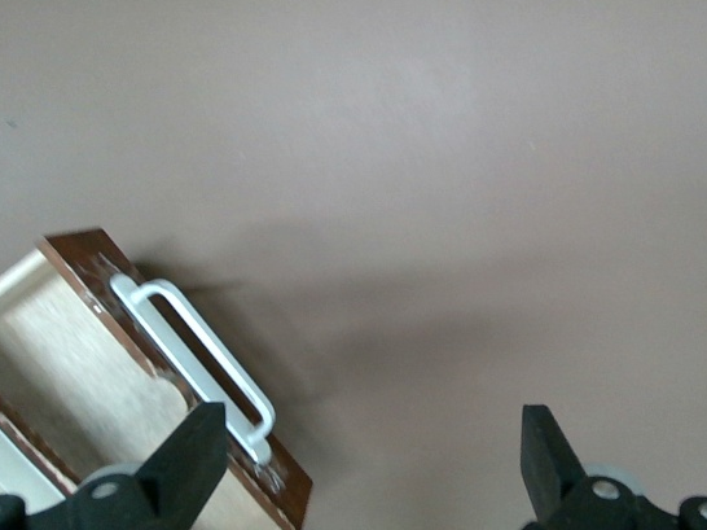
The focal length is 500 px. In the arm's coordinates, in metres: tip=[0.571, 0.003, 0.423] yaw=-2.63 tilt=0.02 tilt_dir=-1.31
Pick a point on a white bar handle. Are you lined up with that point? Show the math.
White bar handle: pixel (135, 296)
Where the gripper would land: (393, 216)
Error right in the picture ~ -0.217 m
Error up in the picture ~ -0.042 m
Picture right, in the arm's axes = (cos(yaw), sin(yaw)) = (cos(-2.63), sin(-2.63)) = (-0.872, -0.490)
Picture up, in the arm's axes = (-sin(yaw), cos(yaw)) = (0.490, -0.872)
Move = error right * picture right + error up * picture up = -0.217 * (-0.872, -0.490) + (-0.042) * (0.490, -0.872) = (0.169, 0.143) m
New position = tip + move = (0.571, 0.003) + (0.169, 0.143) = (0.740, 0.146) m
Distance to move = sqrt(0.169**2 + 0.143**2) = 0.221 m
Lined up (within 0.02 m)? 0.221 >= 0.02, so no
